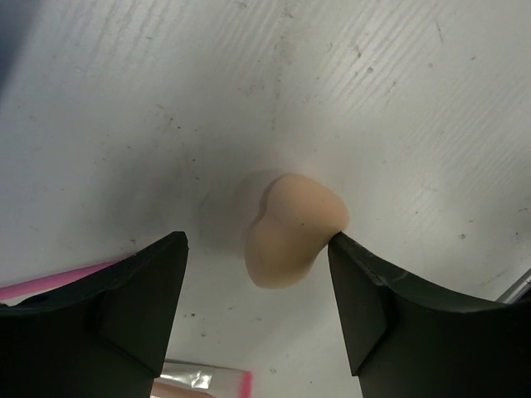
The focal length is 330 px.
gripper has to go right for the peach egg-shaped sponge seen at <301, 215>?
Yes.
